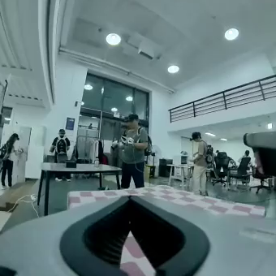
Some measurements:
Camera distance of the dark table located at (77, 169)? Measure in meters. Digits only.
1.441

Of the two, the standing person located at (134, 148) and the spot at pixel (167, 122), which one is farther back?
spot at pixel (167, 122)

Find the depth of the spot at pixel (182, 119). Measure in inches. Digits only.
241.7

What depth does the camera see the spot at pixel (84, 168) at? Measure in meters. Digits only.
1.636

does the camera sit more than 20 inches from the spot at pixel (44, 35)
Yes

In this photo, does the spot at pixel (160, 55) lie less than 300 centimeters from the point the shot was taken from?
No

